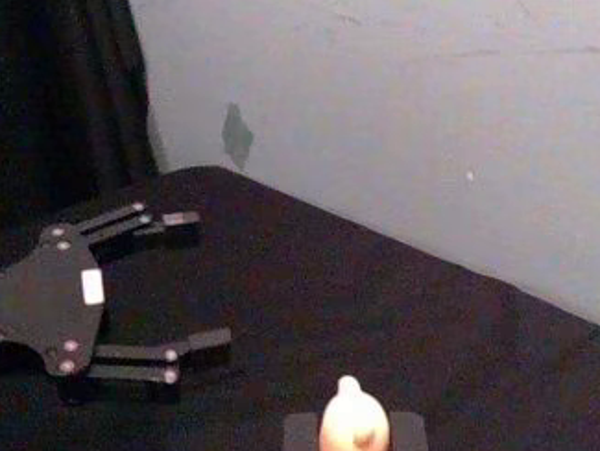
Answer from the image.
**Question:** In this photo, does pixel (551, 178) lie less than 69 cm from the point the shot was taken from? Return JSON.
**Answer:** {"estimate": true}

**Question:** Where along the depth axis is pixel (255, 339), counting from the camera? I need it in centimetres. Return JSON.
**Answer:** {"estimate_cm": 51}

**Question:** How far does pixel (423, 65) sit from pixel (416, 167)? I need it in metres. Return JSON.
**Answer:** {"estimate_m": 0.08}

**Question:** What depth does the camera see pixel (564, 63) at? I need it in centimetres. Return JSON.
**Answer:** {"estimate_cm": 42}

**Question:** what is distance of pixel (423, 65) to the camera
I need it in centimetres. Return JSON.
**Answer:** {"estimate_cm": 52}

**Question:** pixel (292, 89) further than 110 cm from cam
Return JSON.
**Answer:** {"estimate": false}

